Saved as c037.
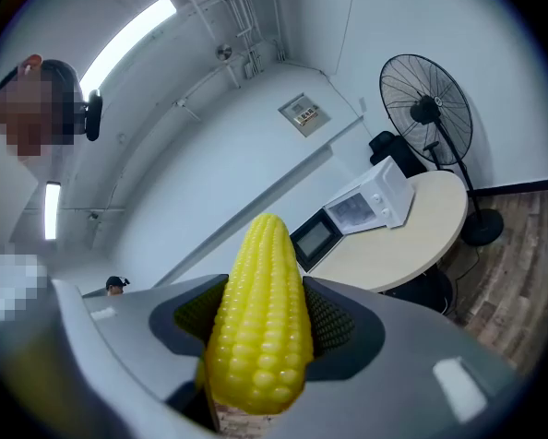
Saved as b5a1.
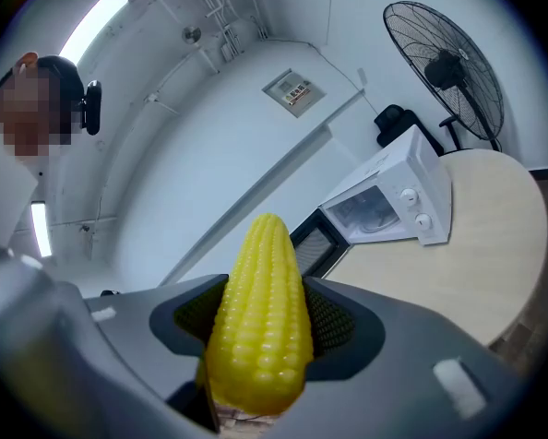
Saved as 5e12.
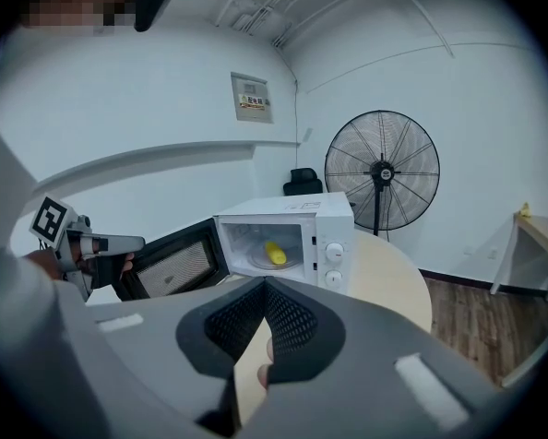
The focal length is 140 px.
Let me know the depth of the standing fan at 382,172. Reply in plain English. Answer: Somewhere near 0.75 m.
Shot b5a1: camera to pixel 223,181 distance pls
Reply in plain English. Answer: Close to 1.38 m.
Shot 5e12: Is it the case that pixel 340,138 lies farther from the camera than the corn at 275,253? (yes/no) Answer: Yes
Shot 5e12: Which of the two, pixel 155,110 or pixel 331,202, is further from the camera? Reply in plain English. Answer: It's pixel 155,110.
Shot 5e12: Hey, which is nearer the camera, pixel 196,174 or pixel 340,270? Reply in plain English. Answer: Pixel 340,270, it seems.
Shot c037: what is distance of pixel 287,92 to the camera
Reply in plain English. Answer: Depth: 1.49 m.
